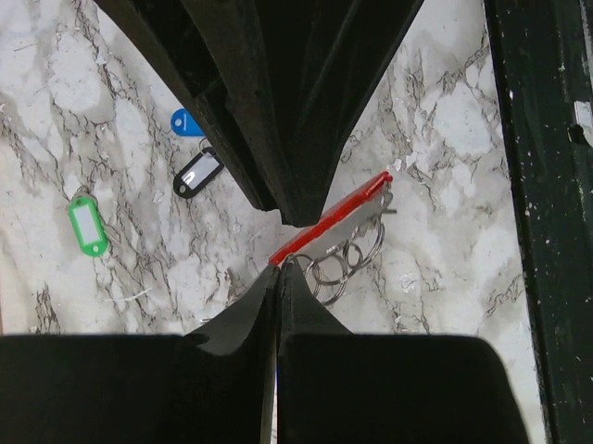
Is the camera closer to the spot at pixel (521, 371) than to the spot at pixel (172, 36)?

No

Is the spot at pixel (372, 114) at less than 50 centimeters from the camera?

Yes

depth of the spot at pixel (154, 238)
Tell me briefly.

Estimated at 28.8 centimeters.

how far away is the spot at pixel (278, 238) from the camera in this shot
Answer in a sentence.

Its depth is about 28.4 centimeters.

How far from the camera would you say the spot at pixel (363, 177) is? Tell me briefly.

About 28.2 centimeters from the camera.

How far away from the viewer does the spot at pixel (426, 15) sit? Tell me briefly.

Roughly 28.3 centimeters.

